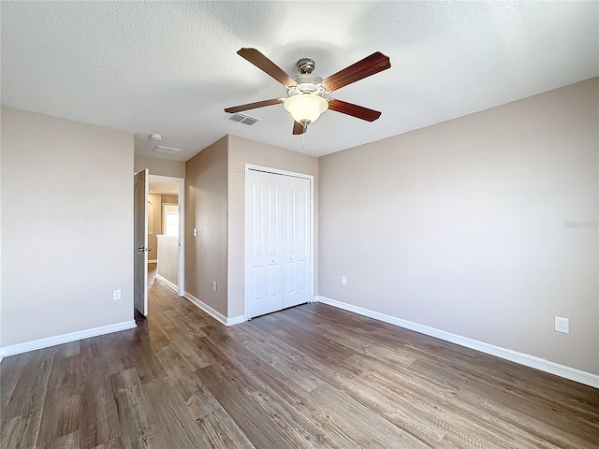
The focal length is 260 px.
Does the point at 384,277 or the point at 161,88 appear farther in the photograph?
the point at 384,277

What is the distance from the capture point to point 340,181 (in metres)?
4.12

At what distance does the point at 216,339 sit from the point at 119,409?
1.16 metres

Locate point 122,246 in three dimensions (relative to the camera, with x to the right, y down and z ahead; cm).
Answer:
(-220, 27, 319)

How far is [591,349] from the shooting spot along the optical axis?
2.09 metres

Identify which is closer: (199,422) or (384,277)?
(199,422)

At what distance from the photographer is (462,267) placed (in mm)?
2801

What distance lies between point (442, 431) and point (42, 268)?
388cm

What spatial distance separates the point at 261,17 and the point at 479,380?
10.3 ft

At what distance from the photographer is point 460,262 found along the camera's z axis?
2.82 metres

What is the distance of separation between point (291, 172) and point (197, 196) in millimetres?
1582

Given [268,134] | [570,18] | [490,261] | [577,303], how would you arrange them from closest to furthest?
1. [570,18]
2. [577,303]
3. [490,261]
4. [268,134]

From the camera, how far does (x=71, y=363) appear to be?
2402 millimetres

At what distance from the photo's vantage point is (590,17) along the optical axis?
4.83 feet

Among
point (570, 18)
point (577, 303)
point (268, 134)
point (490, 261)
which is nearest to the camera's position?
point (570, 18)

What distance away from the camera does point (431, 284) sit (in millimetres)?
3047

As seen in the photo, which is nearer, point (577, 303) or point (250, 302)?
point (577, 303)

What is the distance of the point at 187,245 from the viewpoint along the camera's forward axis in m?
4.55

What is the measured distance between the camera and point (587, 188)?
211 centimetres

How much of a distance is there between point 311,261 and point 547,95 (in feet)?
11.2

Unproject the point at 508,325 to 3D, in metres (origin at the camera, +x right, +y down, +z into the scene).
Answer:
(2.03, 0.98, 2.50)

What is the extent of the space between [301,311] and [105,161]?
3.26 meters

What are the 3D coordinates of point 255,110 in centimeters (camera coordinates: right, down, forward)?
(-46, -117, 265)
